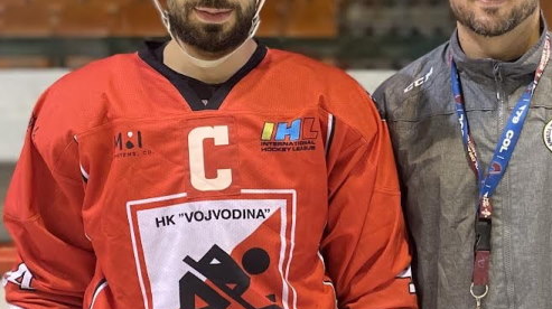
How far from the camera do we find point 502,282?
131cm

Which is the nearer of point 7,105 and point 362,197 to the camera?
point 362,197

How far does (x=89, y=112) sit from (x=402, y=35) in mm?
1438

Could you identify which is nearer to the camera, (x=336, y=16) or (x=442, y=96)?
(x=442, y=96)

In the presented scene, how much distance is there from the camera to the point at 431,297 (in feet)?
4.53

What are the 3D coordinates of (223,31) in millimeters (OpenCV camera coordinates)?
(-84, -199, 1336)

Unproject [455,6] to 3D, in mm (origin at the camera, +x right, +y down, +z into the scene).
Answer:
(301, -250, 1352)

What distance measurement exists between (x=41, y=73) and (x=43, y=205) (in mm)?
1461

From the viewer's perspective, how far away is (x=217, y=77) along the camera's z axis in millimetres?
1379

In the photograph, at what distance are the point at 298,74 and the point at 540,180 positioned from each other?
441 millimetres

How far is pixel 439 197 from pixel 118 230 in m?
0.53

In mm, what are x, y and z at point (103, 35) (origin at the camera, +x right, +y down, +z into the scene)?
(-564, -392, 2745)

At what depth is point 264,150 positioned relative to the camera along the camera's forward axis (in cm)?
131

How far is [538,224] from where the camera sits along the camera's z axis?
1290mm

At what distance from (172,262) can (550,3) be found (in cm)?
197

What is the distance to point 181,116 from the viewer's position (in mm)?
1327

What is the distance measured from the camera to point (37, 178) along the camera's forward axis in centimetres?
144

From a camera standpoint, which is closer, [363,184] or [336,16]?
[363,184]

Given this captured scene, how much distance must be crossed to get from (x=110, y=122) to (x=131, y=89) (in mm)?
67

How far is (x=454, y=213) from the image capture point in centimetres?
134

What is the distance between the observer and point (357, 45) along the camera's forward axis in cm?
262
